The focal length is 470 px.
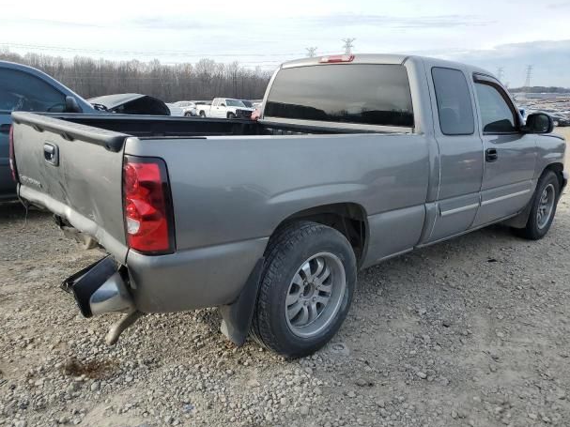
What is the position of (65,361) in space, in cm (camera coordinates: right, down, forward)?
(-127, 86, 273)

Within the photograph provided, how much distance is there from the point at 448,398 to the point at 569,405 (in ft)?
2.11

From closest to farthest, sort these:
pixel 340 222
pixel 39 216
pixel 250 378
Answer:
pixel 250 378, pixel 340 222, pixel 39 216

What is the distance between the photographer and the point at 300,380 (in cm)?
269

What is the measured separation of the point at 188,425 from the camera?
2.30m

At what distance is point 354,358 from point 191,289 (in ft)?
4.00

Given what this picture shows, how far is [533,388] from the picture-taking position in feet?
8.85

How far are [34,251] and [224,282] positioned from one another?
2847 mm

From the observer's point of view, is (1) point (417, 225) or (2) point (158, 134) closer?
(1) point (417, 225)

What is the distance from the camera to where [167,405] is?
7.94ft

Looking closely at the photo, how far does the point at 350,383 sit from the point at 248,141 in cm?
148

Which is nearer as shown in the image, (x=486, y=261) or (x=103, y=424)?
(x=103, y=424)

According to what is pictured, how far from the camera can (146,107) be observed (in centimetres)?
827

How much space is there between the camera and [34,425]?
2248 millimetres

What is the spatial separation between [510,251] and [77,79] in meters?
76.1

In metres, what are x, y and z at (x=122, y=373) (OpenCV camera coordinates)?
(-0.92, 0.90, 2.66)

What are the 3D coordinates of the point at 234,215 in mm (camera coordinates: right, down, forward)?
(-251, 9, 2336)

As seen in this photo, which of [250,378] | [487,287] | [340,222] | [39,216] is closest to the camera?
[250,378]

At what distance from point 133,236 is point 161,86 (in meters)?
78.1

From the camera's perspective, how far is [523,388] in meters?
2.70

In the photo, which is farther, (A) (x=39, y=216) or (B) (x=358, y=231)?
(A) (x=39, y=216)

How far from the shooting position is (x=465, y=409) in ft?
8.20

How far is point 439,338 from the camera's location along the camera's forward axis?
3.22 metres
